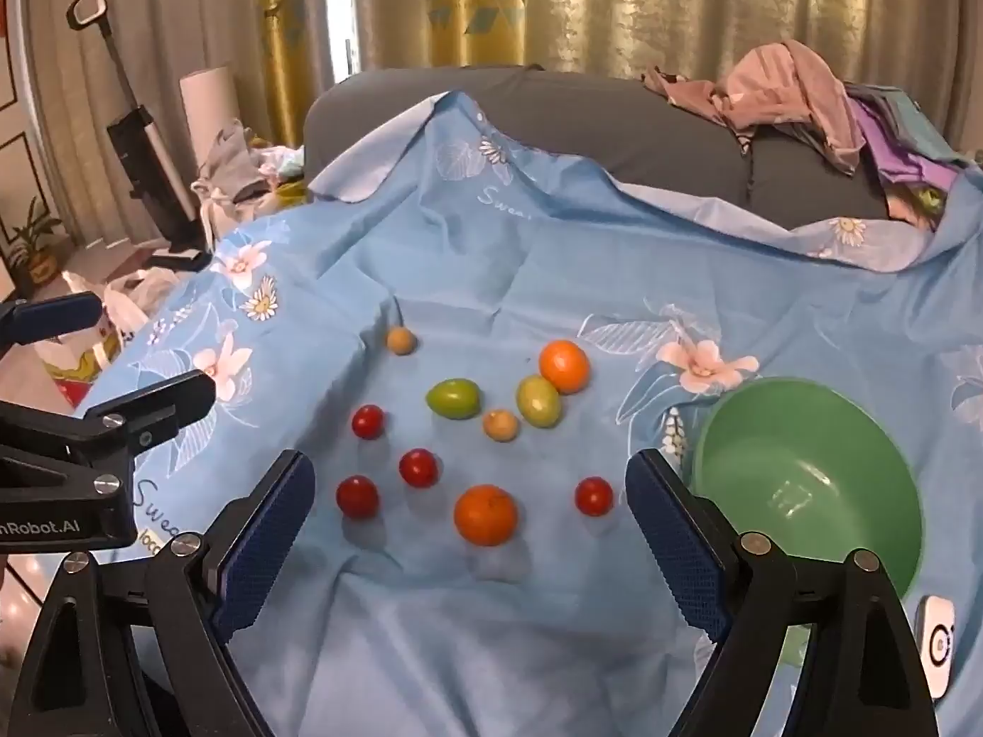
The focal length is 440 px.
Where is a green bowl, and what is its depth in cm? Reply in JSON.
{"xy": [797, 466], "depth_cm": 28.0}
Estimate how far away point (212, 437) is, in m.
0.33
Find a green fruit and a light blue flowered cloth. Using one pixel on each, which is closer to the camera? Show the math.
Green fruit: at (454, 399), depth ≈ 34.8 cm
Light blue flowered cloth: at (398, 646), depth ≈ 19.6 cm
Comparison: 19.6 < 34.8
Answer: light blue flowered cloth
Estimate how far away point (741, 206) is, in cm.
56.9
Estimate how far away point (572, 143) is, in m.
0.59
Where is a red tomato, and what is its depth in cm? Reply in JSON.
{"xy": [359, 498], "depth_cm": 27.9}
